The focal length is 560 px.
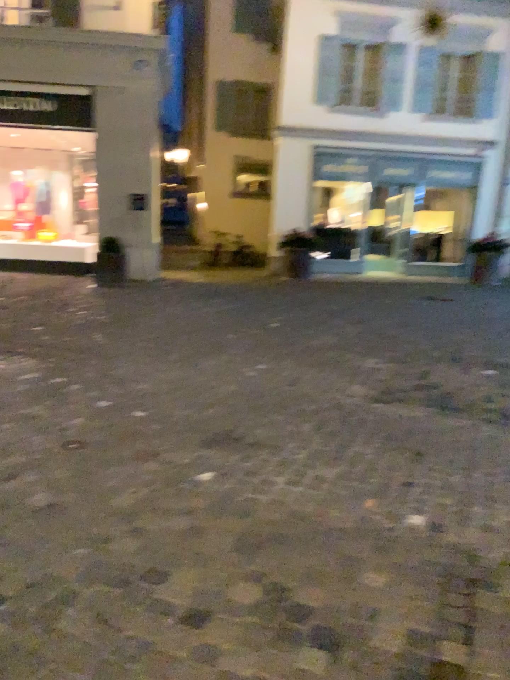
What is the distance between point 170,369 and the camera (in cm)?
464

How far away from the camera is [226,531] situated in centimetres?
236

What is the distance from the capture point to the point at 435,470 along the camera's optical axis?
120 inches

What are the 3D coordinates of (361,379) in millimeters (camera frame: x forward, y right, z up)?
(4672, 888, -391)

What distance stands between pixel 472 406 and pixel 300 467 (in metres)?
1.84

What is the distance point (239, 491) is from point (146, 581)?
0.75m

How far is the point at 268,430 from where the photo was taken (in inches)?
137

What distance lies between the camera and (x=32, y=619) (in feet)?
6.06

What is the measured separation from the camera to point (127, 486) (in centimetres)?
269

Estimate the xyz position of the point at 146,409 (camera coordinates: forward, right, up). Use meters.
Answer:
(3.72, -0.71, -0.50)

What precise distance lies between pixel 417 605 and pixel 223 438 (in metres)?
1.58

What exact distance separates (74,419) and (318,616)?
2.10 meters

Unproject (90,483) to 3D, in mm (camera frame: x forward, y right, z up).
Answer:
(2697, -781, -721)

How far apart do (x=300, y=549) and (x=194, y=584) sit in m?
0.46

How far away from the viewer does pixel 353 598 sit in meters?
2.00

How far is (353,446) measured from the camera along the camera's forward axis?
3312 mm

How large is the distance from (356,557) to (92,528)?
108 centimetres

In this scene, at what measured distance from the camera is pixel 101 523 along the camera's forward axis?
237 cm
